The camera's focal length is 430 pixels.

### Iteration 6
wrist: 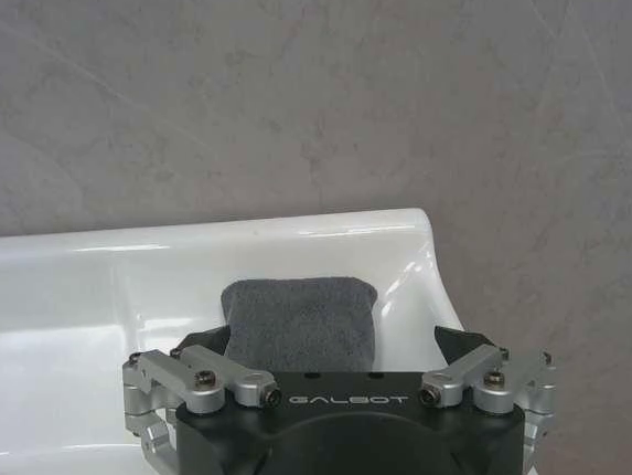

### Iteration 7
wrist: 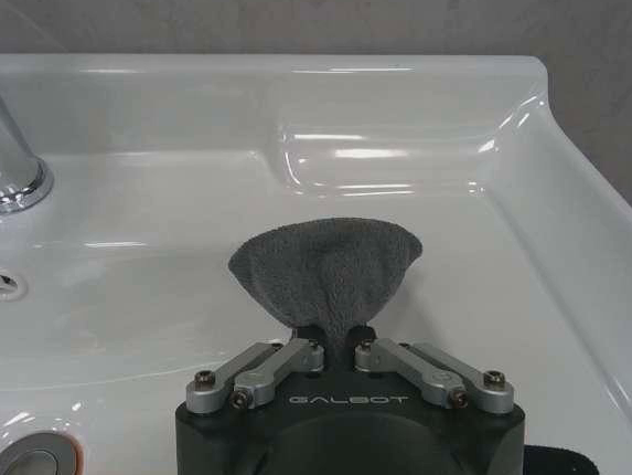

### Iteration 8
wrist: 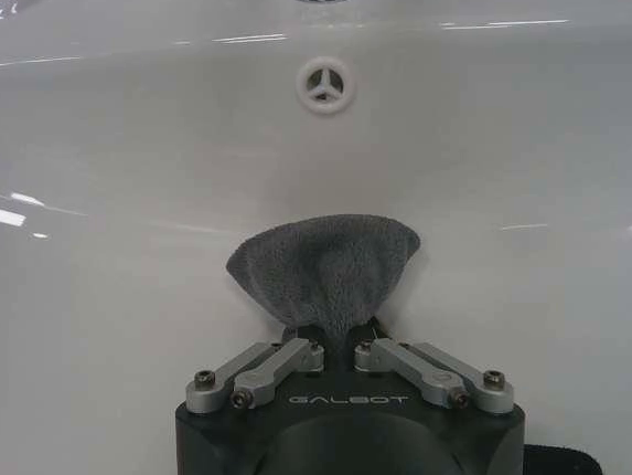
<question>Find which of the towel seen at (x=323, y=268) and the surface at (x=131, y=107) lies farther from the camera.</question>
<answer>The more distant is the surface at (x=131, y=107).</answer>
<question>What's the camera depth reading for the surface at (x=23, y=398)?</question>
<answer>It's 22.2 centimetres away.</answer>
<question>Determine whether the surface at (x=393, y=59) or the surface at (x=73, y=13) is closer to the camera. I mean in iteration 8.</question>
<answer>The nearer one is the surface at (x=393, y=59).</answer>
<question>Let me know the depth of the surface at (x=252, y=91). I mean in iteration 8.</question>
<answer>Approximately 22.9 centimetres.</answer>
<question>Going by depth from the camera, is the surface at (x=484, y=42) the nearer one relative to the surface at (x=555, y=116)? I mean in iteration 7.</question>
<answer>Yes.</answer>
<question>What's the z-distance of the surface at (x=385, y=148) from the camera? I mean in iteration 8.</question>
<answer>Depth: 23.5 centimetres.</answer>
